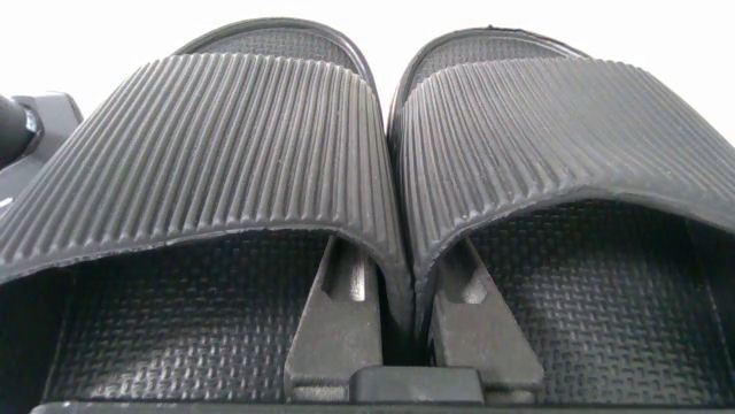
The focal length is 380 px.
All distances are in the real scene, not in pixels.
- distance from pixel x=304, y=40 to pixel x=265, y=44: 0.016 metres
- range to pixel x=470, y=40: 0.169 metres
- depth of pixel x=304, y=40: 0.154 metres
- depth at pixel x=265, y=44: 0.152 metres
